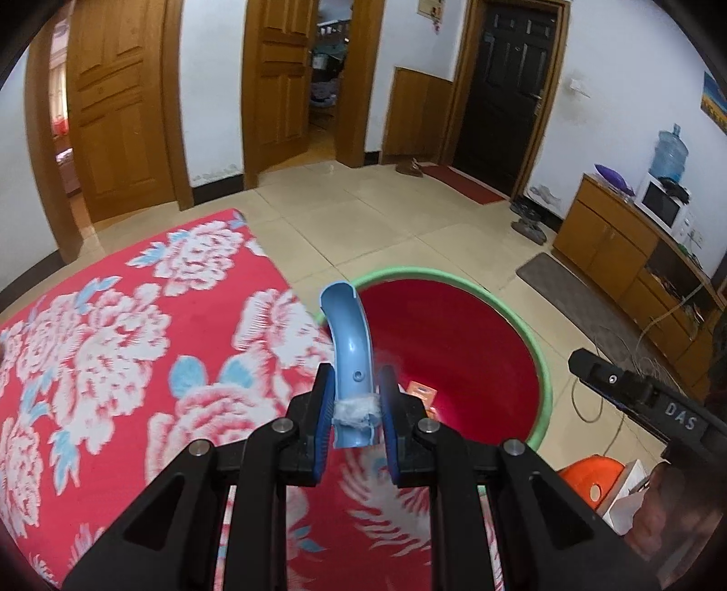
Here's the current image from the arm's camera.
Give me the depth of the red floral cloth seen at <136, 346>. Answer: ~184 mm
Give me the depth of point <139, 173>. Answer: ~1231 mm
Give me the depth of point <292, 75>. Answer: ~1600 mm
Give me the depth of point <157, 310>. Answer: ~214 mm
Give me the depth of point <343, 85>. Answer: ~1692 mm
Give me the depth of point <216, 257>. Answer: ~276 mm
What distance is point <507, 505> from the camera at? Answer: ~49 mm
How far back from the lens is point <141, 349>? Answer: ~183 mm
